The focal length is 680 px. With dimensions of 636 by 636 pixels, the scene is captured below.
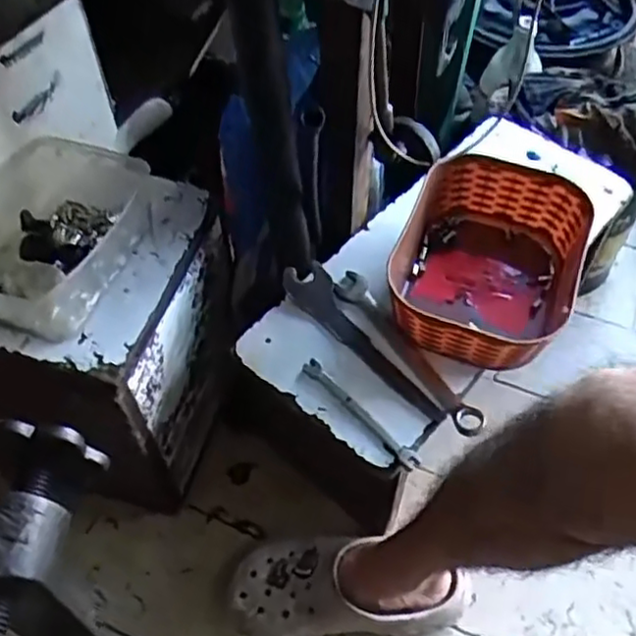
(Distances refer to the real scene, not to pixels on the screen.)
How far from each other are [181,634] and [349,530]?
211 mm

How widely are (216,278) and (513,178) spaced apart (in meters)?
0.323

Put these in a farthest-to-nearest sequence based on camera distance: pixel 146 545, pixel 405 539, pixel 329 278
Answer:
pixel 146 545
pixel 329 278
pixel 405 539

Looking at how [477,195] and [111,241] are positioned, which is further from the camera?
[477,195]

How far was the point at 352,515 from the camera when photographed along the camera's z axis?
779mm

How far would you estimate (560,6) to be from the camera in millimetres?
1169

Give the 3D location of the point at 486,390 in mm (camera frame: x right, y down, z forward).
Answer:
(217, 93, 872)

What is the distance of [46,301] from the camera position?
1.818ft

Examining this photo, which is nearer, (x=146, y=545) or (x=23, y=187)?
(x=23, y=187)

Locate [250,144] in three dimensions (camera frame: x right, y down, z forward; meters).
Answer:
(-0.061, -0.157, 0.611)

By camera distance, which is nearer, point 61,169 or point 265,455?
point 61,169

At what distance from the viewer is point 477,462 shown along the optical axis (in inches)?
17.60

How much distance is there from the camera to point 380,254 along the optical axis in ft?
2.263

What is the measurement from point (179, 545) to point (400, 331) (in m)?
0.366

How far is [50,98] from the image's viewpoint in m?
0.612

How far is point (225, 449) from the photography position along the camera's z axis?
805 millimetres

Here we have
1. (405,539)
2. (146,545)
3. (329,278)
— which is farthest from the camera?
(146,545)

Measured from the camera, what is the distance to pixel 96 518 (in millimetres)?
784

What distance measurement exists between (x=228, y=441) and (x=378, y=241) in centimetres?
30.0

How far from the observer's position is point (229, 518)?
2.560 feet

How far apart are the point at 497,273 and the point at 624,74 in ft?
2.779

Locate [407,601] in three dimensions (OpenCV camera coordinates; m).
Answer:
(0.091, 0.287, 0.684)

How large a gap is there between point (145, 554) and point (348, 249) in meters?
0.409
